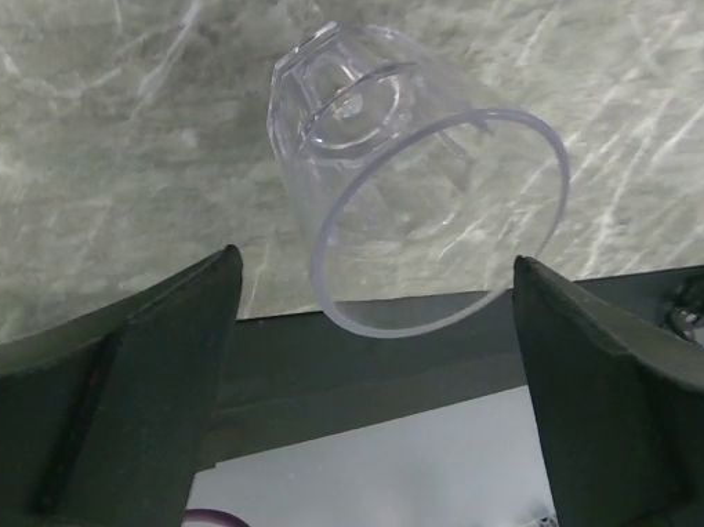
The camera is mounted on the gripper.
How far do I shift left or right to line up with the marble @ (652, 7)? Answer: Right: 12.8 centimetres
Would the gripper still be short of the marble @ (652, 7) after advancing 30 centimetres in the direction it points? Write 1 for yes and 0 for no. Answer: 0
